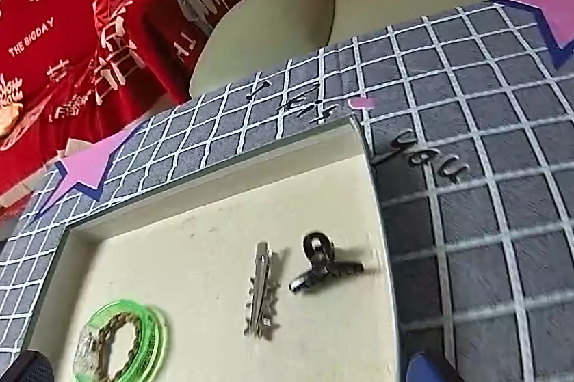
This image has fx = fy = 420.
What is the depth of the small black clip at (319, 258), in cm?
23.9
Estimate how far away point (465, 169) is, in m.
0.24
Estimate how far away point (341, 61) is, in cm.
37.9
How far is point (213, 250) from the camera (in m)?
0.31
